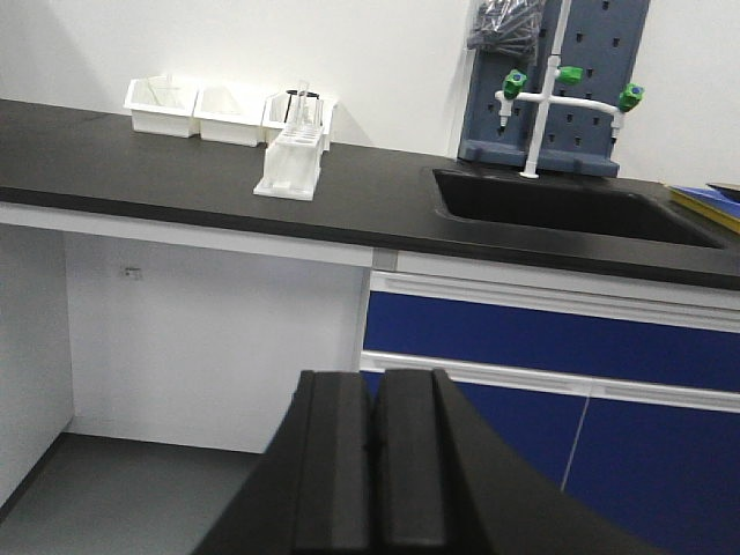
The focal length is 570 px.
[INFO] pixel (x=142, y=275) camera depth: 127 cm.
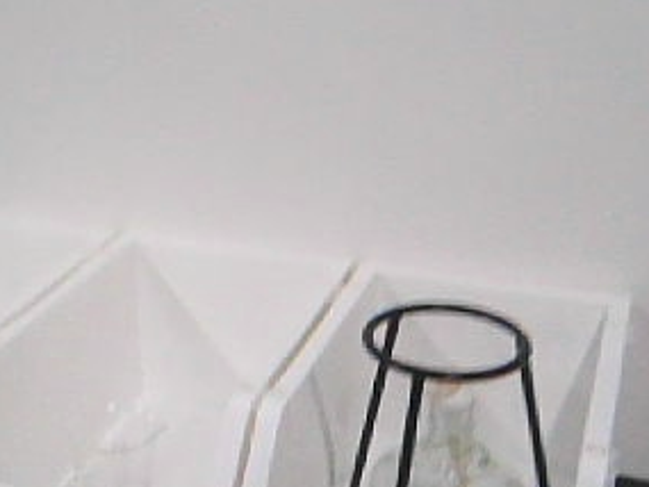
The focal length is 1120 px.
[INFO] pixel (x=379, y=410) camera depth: 63 cm.
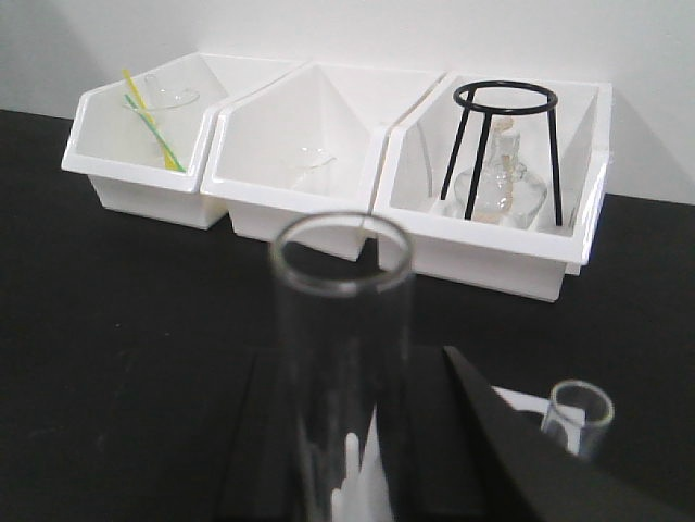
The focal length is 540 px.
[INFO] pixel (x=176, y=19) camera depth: 66 cm.
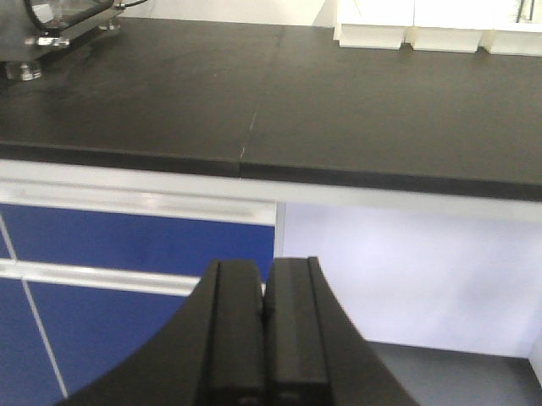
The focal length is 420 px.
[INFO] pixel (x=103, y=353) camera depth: 74 cm.
